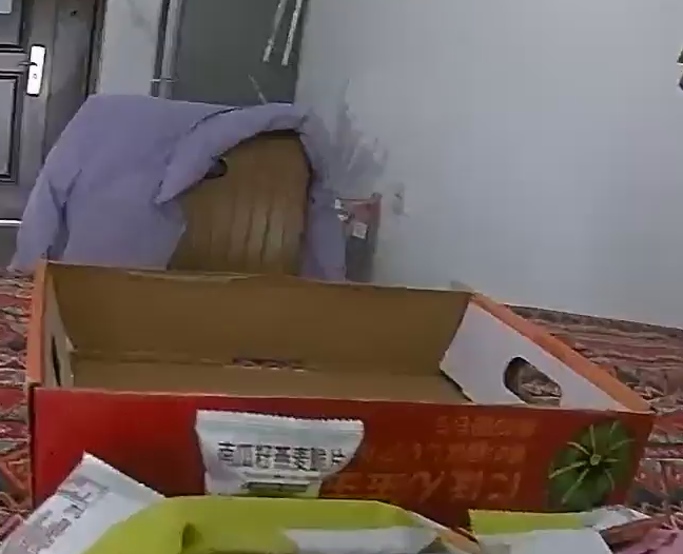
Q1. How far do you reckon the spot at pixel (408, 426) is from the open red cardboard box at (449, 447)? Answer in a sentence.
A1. The distance separating the spot at pixel (408, 426) and the open red cardboard box at (449, 447) is roughly 27 millimetres.

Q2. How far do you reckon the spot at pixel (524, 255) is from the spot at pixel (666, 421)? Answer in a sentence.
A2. The distance separating the spot at pixel (524, 255) and the spot at pixel (666, 421) is roughly 990 millimetres.

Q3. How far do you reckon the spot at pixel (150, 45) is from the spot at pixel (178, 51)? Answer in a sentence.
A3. The distance separating the spot at pixel (150, 45) and the spot at pixel (178, 51) is roughly 1636 millimetres.

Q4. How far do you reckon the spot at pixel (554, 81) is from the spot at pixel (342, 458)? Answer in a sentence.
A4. The distance separating the spot at pixel (554, 81) and the spot at pixel (342, 458) is roughly 1384 millimetres.

